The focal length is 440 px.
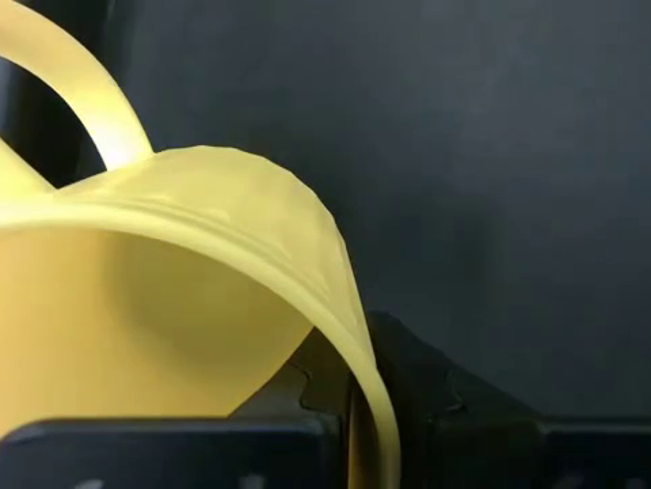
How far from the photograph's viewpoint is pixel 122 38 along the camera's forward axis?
155 mm

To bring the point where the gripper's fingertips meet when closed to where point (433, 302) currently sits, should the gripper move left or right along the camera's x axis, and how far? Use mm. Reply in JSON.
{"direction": "right", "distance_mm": 34}

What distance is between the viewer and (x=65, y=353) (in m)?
0.11

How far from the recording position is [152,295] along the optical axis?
136mm

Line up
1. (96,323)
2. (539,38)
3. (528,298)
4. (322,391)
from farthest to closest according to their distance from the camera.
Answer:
(528,298), (539,38), (96,323), (322,391)

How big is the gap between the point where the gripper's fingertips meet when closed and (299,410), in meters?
0.05

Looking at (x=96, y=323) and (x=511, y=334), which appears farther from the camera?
(x=511, y=334)

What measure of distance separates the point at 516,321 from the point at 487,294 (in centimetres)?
1.7

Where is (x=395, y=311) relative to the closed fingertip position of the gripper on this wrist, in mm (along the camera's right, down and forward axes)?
(20, 7, 65)

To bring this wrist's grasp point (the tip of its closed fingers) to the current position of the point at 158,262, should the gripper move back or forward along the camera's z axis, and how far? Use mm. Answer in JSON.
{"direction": "forward", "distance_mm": 27}

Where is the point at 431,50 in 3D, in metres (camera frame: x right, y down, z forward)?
(0.037, -0.067, 0.152)

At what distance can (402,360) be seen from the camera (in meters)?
0.08

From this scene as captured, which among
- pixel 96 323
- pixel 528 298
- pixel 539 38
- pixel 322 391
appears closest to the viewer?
pixel 322 391

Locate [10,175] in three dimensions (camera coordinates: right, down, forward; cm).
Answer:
(-5.9, -1.3, 8.1)

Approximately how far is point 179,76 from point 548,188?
140 mm

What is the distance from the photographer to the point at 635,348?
6.90 inches

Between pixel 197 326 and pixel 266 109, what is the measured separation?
0.262 feet

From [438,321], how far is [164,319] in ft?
0.34

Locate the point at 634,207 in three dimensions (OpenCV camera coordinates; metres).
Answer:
(0.113, -0.014, 0.162)

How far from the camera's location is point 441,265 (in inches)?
6.69

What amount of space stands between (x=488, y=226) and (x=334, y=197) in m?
0.06

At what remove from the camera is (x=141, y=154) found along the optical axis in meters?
0.11

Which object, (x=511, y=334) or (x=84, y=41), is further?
(x=511, y=334)

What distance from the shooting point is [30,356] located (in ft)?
0.35

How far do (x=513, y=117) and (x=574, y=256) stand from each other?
0.06 metres

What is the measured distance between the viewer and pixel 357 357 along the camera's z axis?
0.226 feet

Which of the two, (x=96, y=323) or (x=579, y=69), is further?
(x=579, y=69)
